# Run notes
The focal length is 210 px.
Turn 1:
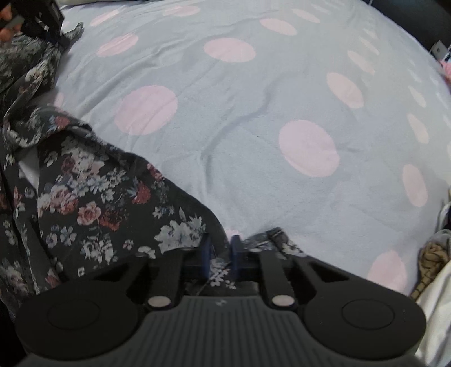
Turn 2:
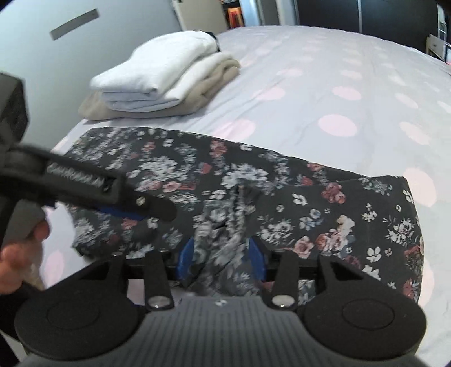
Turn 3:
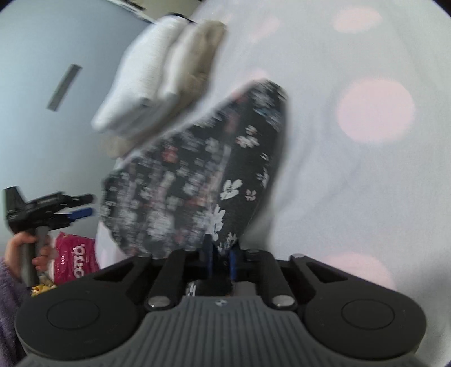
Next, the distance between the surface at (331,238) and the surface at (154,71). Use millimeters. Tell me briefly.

Somewhere around 368 millimeters.

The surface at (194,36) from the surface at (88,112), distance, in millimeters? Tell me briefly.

Around 1392 millimeters, point to point.

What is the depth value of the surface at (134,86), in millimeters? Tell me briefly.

About 317 millimeters from the camera.

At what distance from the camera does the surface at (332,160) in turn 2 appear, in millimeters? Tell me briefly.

268 millimeters, roughly.

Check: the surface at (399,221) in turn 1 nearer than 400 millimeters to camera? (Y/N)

Y

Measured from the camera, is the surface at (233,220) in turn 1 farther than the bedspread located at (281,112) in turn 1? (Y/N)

N

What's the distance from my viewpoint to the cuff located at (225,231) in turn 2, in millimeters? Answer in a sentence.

That's 230 millimeters.

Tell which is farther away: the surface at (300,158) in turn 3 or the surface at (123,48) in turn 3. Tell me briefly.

The surface at (123,48) in turn 3, I'd say.

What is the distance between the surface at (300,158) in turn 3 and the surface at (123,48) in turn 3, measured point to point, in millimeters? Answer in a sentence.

It's about 1997 millimeters.

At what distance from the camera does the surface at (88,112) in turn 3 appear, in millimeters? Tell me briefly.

About 1305 millimeters from the camera.

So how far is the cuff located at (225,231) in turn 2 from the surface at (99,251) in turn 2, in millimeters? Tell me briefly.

~168 millimeters

